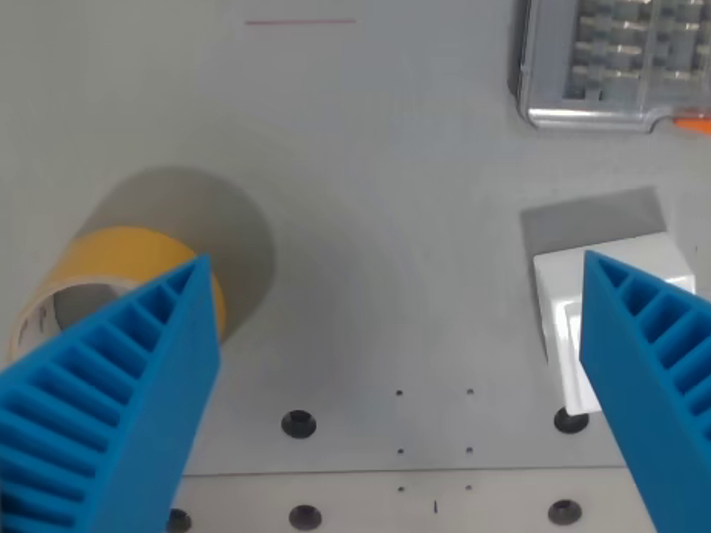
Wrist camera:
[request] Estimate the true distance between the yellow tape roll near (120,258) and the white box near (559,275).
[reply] about 19.2 cm
